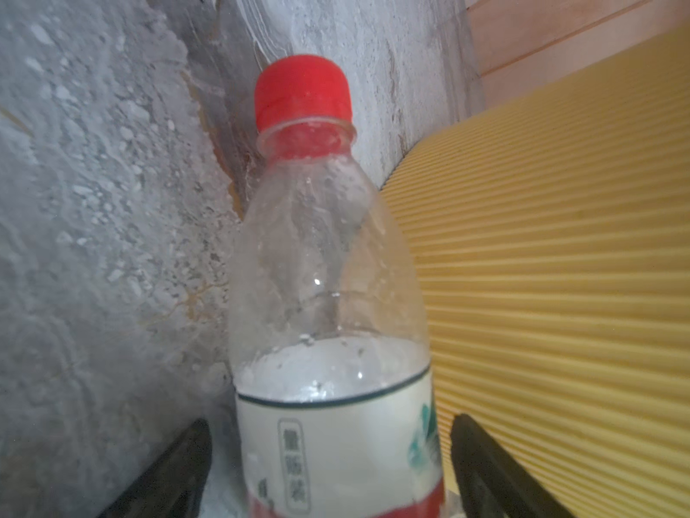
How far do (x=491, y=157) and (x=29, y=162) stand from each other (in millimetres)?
158

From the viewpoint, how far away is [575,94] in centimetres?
13.0

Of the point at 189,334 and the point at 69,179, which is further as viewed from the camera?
the point at 189,334

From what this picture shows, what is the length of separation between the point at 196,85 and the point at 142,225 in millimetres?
48

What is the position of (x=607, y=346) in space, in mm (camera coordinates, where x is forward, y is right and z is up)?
(75, 65, -20)

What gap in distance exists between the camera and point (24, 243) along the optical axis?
66 millimetres

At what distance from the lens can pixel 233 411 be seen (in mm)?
103

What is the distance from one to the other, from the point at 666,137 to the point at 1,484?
0.189 metres

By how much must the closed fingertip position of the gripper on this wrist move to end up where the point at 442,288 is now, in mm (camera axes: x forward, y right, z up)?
(15, 41, 43)

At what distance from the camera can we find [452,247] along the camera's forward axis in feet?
0.365

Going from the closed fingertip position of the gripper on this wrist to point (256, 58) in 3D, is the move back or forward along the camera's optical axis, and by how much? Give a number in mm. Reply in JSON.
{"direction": "forward", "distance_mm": 23}

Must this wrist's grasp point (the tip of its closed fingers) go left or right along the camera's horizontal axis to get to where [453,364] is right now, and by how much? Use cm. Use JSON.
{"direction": "right", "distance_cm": 4.3}

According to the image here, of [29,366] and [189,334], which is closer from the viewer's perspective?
[29,366]

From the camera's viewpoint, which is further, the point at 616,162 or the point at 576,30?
the point at 576,30

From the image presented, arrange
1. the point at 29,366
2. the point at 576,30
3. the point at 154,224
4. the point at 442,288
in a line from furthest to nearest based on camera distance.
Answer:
1. the point at 576,30
2. the point at 442,288
3. the point at 154,224
4. the point at 29,366

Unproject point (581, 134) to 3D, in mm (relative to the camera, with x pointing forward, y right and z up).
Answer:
(111, 85, 42)

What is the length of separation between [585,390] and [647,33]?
385 mm

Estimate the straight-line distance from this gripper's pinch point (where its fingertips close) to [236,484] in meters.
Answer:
0.043

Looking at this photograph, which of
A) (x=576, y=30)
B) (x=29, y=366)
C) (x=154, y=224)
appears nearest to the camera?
(x=29, y=366)

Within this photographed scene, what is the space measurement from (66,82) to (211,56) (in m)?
0.045

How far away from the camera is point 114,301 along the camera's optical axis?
0.078 m

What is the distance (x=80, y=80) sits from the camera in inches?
2.95

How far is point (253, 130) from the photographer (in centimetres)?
11.4

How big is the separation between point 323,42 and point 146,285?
132 millimetres

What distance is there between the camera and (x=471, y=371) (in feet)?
0.321

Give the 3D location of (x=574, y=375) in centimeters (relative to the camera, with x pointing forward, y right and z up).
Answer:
(7.9, 6.0, -2.9)

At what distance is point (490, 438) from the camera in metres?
0.080
